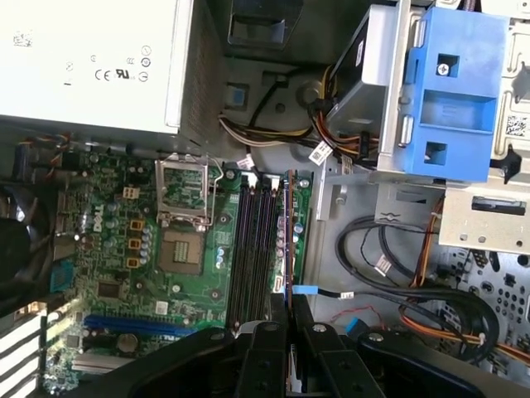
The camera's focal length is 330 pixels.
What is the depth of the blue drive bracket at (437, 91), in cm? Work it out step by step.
Actual size: about 4.5 cm
Edge pixels: (404, 87), (498, 100)
Size in pixels = sqrt((498 - 404)^2 + (100 - 87)^2) = 95 px
Depth = focal length * actual size / size in pixels = 330 * 4.5 / 95 = 15.6 cm
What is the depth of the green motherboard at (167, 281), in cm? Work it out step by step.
Actual size: about 16.0 cm
Edge pixels: (72, 273), (233, 288)
Size in pixels = sqrt((233 - 72)^2 + (288 - 273)^2) = 162 px
Depth = focal length * actual size / size in pixels = 330 * 16.0 / 162 = 32.6 cm
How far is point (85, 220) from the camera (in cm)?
31.8
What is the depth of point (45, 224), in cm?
25.8
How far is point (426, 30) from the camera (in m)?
0.161
